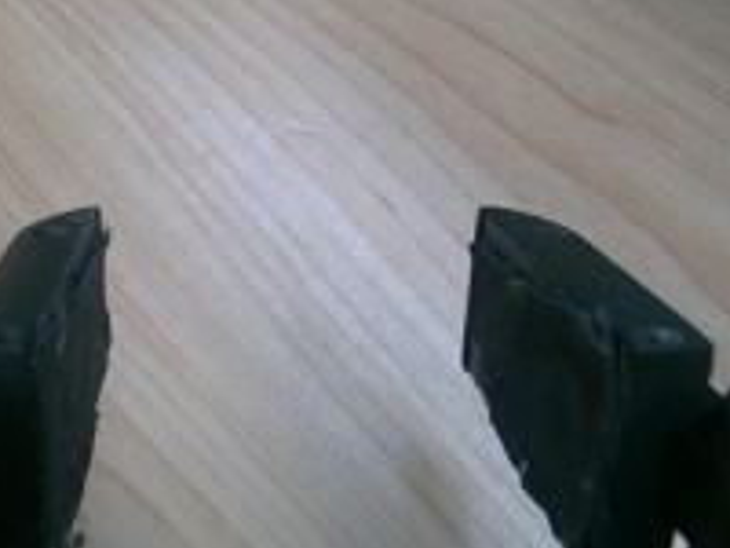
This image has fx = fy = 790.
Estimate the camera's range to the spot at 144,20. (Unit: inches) 7.4 in
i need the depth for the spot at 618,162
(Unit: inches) 6.8 in
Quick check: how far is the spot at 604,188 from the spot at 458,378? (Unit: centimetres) 5.0 cm
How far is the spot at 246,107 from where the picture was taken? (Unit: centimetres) 17.8 cm
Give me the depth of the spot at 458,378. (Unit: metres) 0.153 m
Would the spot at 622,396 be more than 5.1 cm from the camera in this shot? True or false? true
